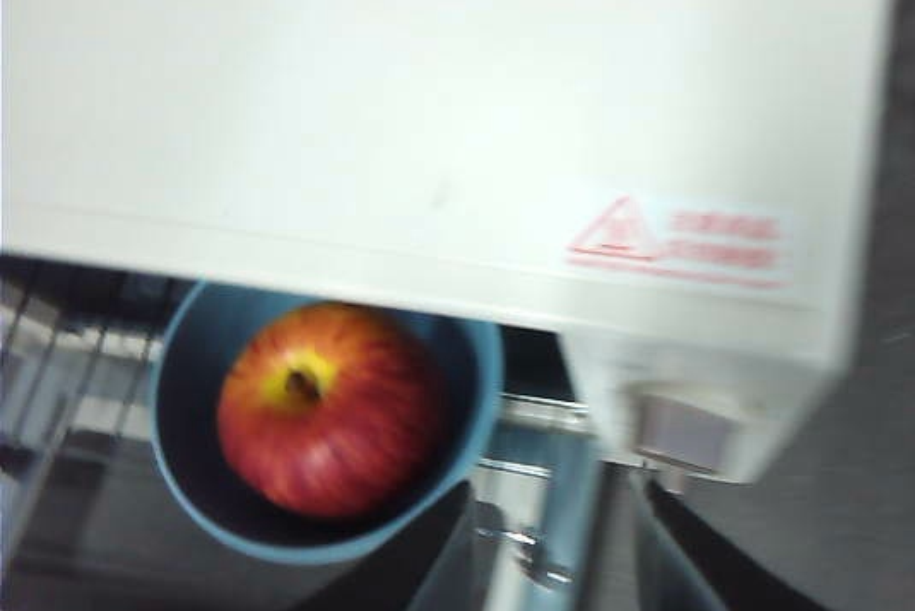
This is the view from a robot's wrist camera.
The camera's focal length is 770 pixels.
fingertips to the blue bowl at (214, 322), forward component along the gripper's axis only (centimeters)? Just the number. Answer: 14.4
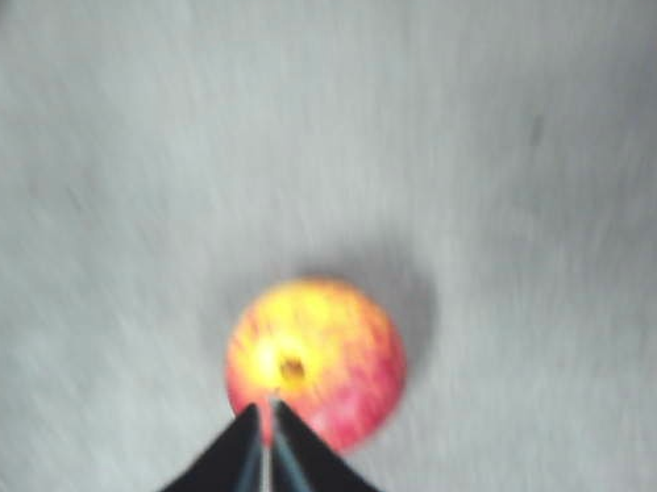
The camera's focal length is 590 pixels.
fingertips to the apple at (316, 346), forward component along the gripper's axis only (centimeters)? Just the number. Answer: 9.7
